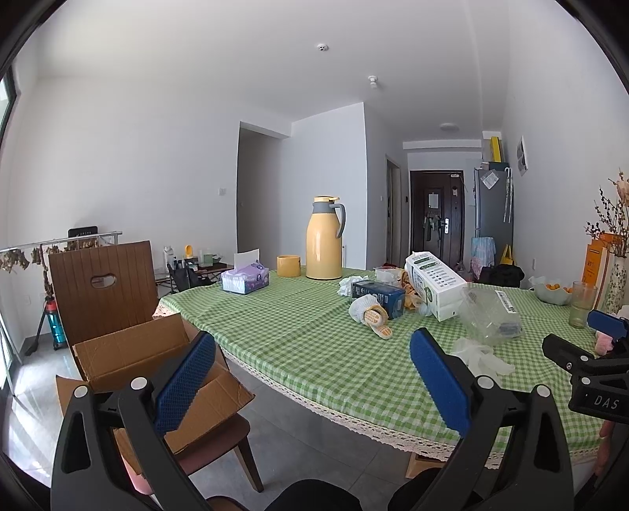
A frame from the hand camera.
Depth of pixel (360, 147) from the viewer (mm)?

2992 millimeters

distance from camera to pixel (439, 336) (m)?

0.408 meters

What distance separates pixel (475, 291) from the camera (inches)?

15.2 inches

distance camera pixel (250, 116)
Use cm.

298.5 centimeters

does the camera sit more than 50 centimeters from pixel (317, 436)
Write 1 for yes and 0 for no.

1

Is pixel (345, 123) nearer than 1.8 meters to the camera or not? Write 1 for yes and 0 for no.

0

